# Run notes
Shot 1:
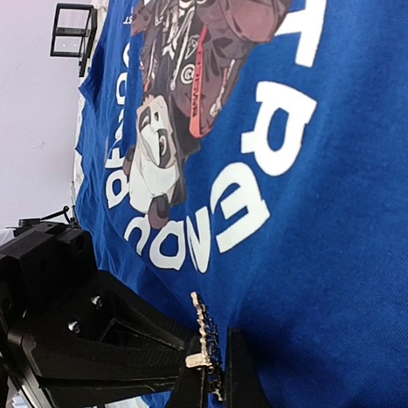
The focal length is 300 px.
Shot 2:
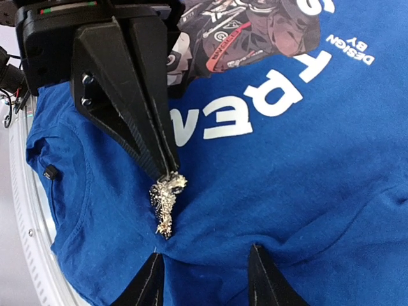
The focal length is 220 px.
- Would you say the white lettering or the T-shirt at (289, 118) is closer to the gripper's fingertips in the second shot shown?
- the T-shirt
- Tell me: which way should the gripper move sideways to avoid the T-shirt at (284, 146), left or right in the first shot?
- left
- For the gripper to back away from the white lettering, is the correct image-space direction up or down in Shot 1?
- down
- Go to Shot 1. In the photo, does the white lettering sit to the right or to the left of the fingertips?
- right
